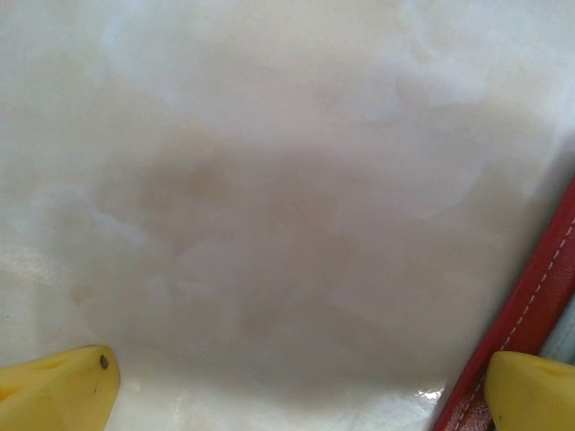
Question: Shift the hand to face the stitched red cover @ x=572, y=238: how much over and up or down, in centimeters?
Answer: right 6.2 and up 3.3

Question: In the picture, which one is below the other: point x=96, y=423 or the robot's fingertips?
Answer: point x=96, y=423

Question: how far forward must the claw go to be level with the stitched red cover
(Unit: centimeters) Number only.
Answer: 0.7

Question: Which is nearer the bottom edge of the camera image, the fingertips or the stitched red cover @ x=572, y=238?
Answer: the fingertips

